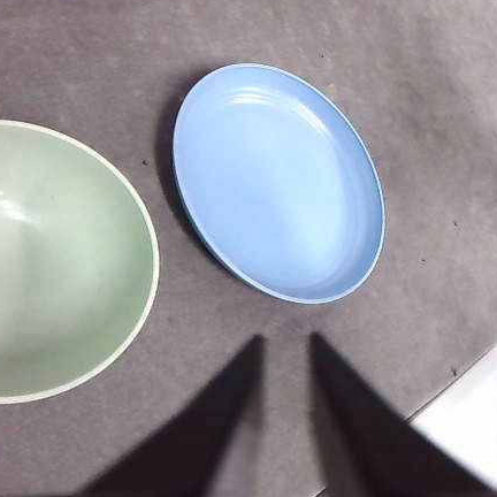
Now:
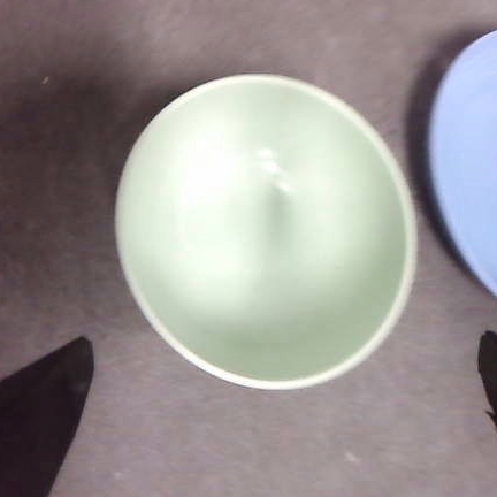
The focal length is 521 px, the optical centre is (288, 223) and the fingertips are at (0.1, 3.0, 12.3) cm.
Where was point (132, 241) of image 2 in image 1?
out of view
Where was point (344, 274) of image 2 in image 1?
[105, 292]
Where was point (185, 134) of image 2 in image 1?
out of view
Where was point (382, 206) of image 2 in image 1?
[130, 226]
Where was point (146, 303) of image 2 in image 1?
out of view
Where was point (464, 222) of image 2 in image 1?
[219, 231]
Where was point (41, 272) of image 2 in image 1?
out of view
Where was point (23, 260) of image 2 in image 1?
out of view
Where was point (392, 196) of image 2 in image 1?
[136, 213]
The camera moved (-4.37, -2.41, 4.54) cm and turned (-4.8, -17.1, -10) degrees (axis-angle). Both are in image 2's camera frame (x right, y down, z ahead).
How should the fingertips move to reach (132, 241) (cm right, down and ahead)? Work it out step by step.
In image 1: out of view, so can't triangulate
Depth by eye: about 20.9 cm
Right of the camera = (x - centre x) * depth / focal length = (132 - 288) * 20.9 / 521 = -6.3 cm
Down from the camera = (y - centre y) * depth / focal length = (241 - 223) * 20.9 / 521 = 0.7 cm
Offset = (right, down, depth) - fingertips = (-6.3, 0.7, 20.9) - (0.1, 3.0, 12.3) = (-6.4, -2.3, 8.6) cm
Between the fingers? no
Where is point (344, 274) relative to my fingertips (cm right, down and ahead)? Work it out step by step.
In image 1: (105, 292)
Lens distortion: small
With the camera's turn undone = (105, 292) rotated by (4.8, 17.1, 10) degrees = (263, 228)
Shift in x = 263 - 344 = -81 px
Pixels from centre = 263 - 288 = -25 px
Depth = (focal length * move right - pixels from centre * move ahead) / shift = (521 * (-4.37) - (-25) * 4.54) / (-81) = (-2276.77 - (-113.5)) / (-81) = -2163.27 / (-81) = 26.7 cm
Right of the camera = (x - centre x) * depth / focal length = (344 - 288) * 26.7 / 521 = 2.9 cm
Down from the camera = (y - centre y) * depth / focal length = (274 - 223) * 26.7 / 521 = 2.6 cm
Offset = (right, down, depth) - fingertips = (2.9, 2.6, 26.7) - (0.1, 3.0, 12.3) = (2.8, -0.4, 14.4) cm
Between the fingers? no
